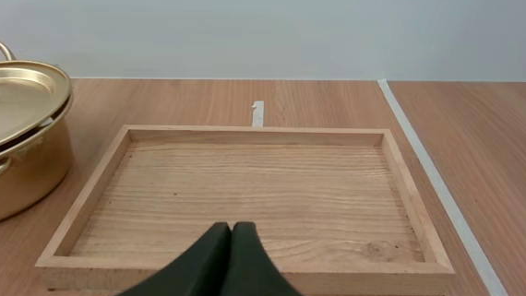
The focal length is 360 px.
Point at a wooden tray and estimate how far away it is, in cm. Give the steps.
Pixel: (331, 199)
Endpoints: (71, 207), (426, 213)
Span in the image = √((426 − 71)² + (213 − 207)²) = 355 px
True span ≈ 25.7 cm
Depth = focal length × true span ÷ span in the image = 360 × 25.7 ÷ 355 = 26.1 cm
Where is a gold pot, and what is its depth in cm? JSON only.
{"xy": [24, 96], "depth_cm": 29.7}
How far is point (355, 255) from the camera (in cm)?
24.6
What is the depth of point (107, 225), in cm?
26.5
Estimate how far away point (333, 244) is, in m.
0.254
